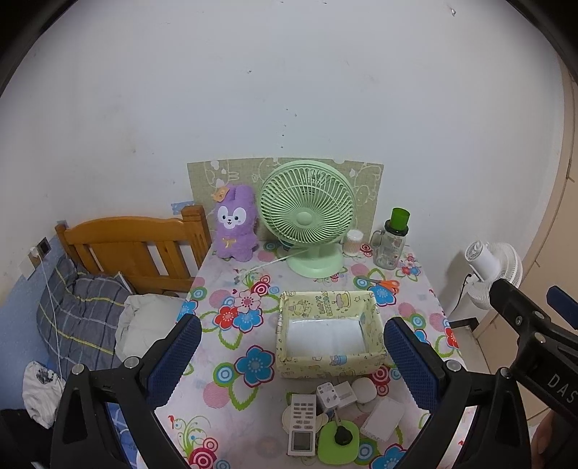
Next: the purple plush rabbit or the round white gadget at (364, 388), which is closer to the camera?
Options: the purple plush rabbit | the round white gadget
the round white gadget
How wide must the gripper open to fit around the purple plush rabbit?
Options: 5.4 centimeters | 23.9 centimeters | 11.4 centimeters
11.4 centimeters
Sanity check: how long is the purple plush rabbit really?
Options: 22.4 centimeters | 34.7 centimeters
22.4 centimeters
Can you estimate how wide the green fan actually is?
Options: 33.5 centimeters | 21.2 centimeters
21.2 centimeters
